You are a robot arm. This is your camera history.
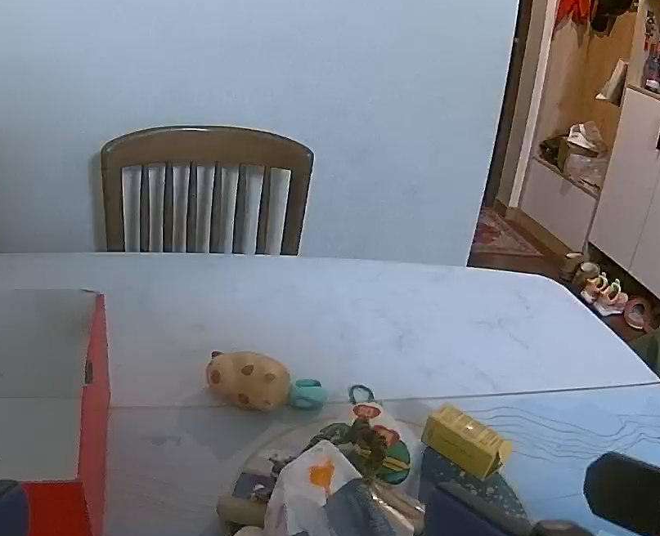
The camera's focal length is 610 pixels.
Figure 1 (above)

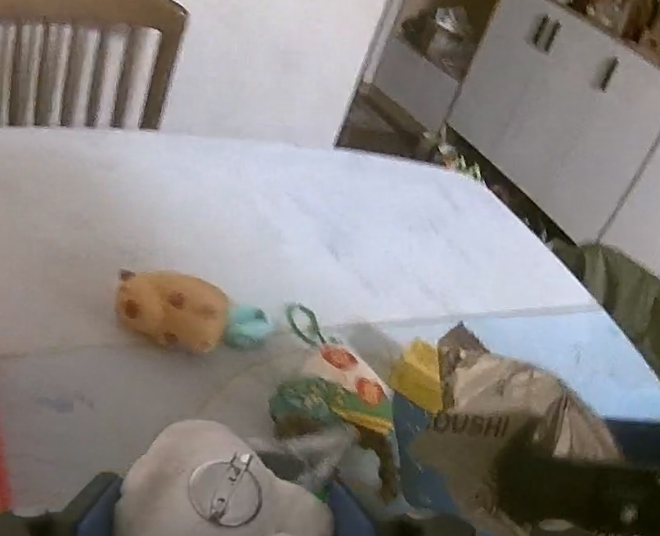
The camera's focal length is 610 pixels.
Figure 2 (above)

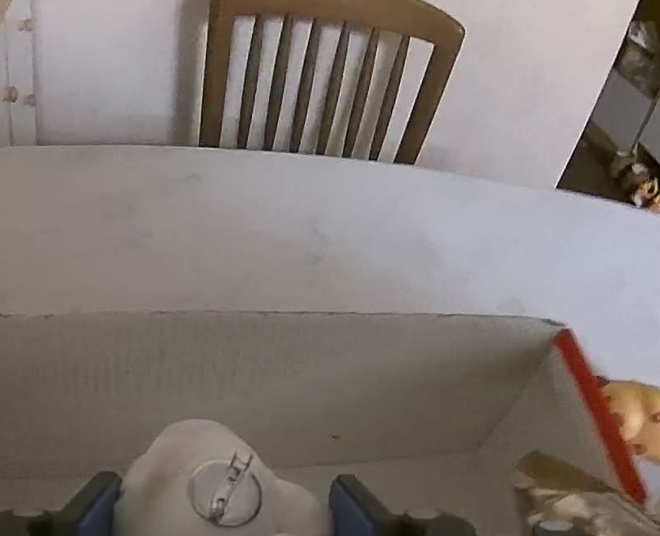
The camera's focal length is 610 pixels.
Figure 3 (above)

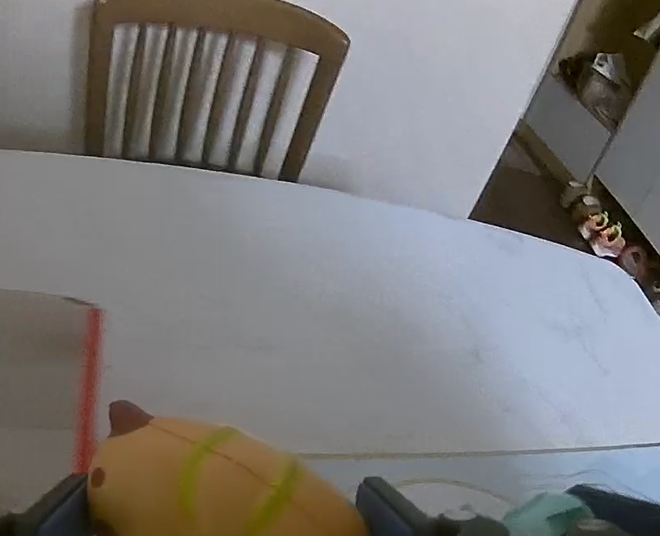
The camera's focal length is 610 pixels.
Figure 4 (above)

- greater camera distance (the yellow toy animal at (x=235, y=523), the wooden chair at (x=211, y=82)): the wooden chair
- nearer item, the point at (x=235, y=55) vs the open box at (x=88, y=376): the open box at (x=88, y=376)
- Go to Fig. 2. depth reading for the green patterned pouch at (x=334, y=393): 1.2 feet
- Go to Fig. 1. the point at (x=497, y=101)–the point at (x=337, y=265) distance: 3.1 feet
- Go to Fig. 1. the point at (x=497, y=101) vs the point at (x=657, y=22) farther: the point at (x=657, y=22)
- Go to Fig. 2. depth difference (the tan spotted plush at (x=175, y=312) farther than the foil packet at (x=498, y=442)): 0.7 feet
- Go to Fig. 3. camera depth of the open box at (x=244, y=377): 0.8 feet
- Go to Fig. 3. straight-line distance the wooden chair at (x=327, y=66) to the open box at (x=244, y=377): 3.1 feet
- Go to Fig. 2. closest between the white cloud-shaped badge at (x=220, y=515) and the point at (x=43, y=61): the white cloud-shaped badge at (x=220, y=515)
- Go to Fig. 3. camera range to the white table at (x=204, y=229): 1.4 feet
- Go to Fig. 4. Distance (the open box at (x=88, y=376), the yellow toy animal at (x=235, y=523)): 0.5 feet
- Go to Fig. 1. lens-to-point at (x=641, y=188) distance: 8.1 feet
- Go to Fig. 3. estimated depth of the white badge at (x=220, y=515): 0.4 feet
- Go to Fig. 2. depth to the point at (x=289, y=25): 4.4 feet
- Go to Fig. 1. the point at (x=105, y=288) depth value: 2.2 feet
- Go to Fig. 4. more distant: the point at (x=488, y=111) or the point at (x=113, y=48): the point at (x=488, y=111)
